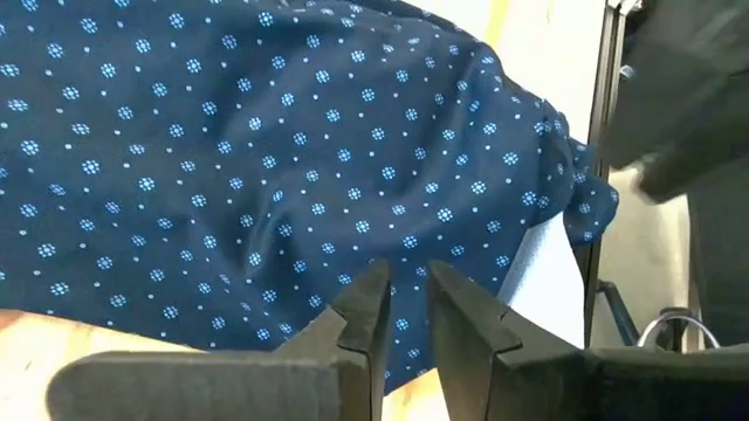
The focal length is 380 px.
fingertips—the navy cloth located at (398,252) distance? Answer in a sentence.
Right now, the navy cloth located at (398,252) is 34mm from the gripper tips.
